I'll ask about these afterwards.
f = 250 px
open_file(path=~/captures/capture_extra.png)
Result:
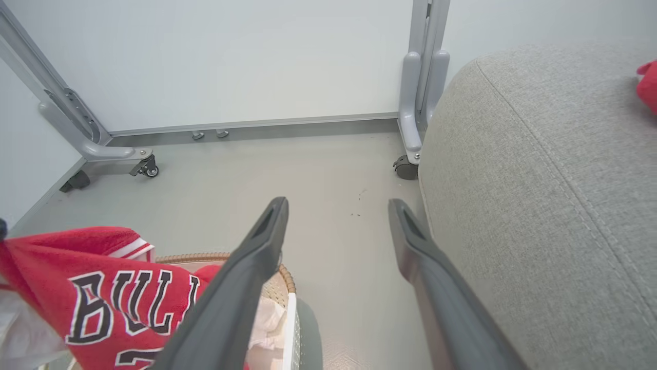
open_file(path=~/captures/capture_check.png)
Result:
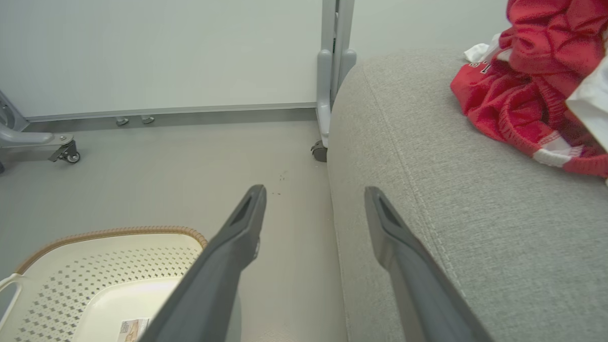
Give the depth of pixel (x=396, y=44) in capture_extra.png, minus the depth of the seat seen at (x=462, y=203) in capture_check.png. 390 mm.
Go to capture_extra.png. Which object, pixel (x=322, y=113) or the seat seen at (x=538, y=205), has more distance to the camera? Pixel (x=322, y=113).
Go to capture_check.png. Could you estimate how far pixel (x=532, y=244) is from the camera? About 159 mm.
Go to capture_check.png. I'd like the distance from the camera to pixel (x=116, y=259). About 418 mm.
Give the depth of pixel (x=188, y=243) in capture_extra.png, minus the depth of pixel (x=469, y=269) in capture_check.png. 405 mm.
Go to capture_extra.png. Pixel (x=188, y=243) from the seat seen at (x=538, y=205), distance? About 622 mm.
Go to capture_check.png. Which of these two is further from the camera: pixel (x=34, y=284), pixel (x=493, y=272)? Pixel (x=34, y=284).
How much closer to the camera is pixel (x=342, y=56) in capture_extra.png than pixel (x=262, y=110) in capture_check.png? 262 mm.
